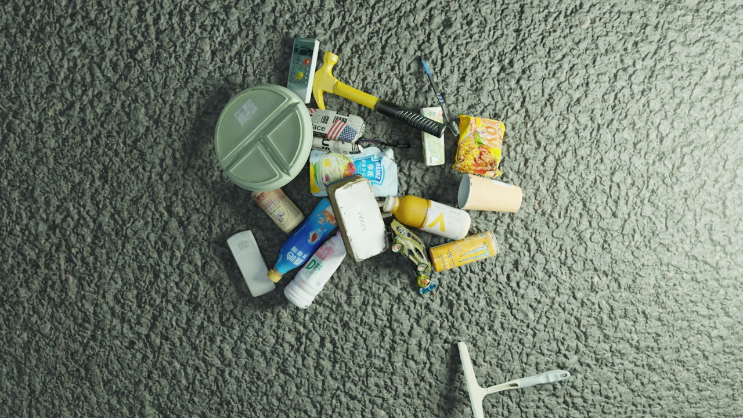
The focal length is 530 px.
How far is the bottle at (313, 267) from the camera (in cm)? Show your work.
Opposite edges: (342, 238), (290, 302)
Actual size across the line of sight ≈ 18.2 cm
Size in pixels = √((342 − 290)² + (302 − 238)²) = 82 px
Depth = focal length × actual size / size in pixels = 530 × 18.2 / 82 = 117.6 cm
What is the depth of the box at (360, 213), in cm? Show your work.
Opposite edges: (344, 178), (370, 257)
Actual size across the line of sight ≈ 17.5 cm
Size in pixels = √((370 − 344)² + (257 − 178)²) = 83 px
Depth = focal length × actual size / size in pixels = 530 × 17.5 / 83 = 111.7 cm
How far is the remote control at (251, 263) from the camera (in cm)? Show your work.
Opposite edges: (237, 233), (266, 293)
Actual size across the line of sight ≈ 15.0 cm
Size in pixels = √((266 − 237)² + (293 − 233)²) = 67 px
Depth = focal length × actual size / size in pixels = 530 × 15.0 / 67 = 118.7 cm
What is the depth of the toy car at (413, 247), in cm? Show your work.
Opposite edges: (390, 230), (431, 267)
Actual size across the line of sight ≈ 12.0 cm
Size in pixels = √((431 − 390)² + (267 − 230)²) = 55 px
Depth = focal length × actual size / size in pixels = 530 × 12.0 / 55 = 115.6 cm
